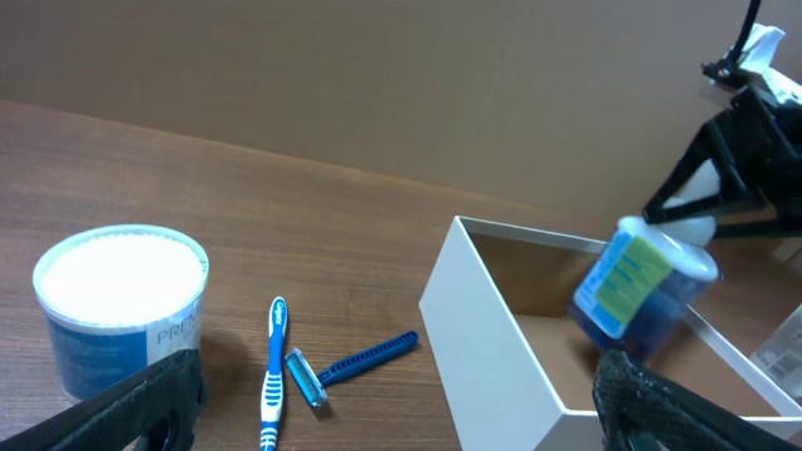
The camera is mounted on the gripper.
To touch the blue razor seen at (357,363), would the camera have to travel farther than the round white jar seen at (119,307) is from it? yes
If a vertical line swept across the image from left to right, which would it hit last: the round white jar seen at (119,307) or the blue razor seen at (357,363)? the blue razor
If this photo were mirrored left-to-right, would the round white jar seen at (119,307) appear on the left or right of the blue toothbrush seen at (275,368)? right
